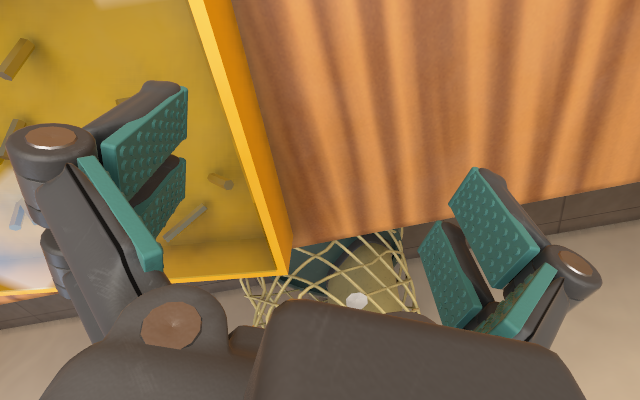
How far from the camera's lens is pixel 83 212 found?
0.206 feet

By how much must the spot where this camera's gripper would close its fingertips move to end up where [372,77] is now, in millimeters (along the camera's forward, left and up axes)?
(137, -44, 97)

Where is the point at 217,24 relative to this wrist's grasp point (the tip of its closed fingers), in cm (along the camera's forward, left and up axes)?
(7.4, 6.8, 10.7)

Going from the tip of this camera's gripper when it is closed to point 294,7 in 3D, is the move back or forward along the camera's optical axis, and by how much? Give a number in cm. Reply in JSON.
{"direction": "forward", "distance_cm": 10.8}

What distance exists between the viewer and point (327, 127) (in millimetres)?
302

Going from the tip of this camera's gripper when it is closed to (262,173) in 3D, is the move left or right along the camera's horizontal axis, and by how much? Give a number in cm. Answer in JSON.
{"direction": "left", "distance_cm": 5.1}

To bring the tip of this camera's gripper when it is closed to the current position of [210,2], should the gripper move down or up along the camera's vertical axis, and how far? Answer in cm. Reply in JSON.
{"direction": "up", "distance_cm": 11.7}

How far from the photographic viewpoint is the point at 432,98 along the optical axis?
283 millimetres

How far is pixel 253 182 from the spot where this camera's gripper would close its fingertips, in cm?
14.5

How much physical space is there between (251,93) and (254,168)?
2.59 inches

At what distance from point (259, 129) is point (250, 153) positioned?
0.137ft

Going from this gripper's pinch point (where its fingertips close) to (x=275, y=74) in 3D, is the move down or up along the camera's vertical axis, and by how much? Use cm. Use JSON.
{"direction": "up", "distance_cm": 10.0}

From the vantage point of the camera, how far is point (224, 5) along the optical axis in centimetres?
22.6

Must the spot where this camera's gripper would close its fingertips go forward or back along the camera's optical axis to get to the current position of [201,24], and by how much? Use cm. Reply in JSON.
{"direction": "forward", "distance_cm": 6.3}

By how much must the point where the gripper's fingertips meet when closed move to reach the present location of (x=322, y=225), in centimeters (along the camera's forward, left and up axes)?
(24.1, -0.2, -3.8)

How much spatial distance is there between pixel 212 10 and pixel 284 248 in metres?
0.219

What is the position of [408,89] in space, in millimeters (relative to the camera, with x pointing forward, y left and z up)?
(278, -77, 96)

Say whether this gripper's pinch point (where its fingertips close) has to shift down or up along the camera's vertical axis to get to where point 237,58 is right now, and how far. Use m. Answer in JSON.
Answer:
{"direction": "up", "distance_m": 0.100}

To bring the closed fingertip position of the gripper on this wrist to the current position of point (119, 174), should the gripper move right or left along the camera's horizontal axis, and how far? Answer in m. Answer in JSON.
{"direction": "left", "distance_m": 0.052}

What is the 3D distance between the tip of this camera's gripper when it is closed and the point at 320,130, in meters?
0.178
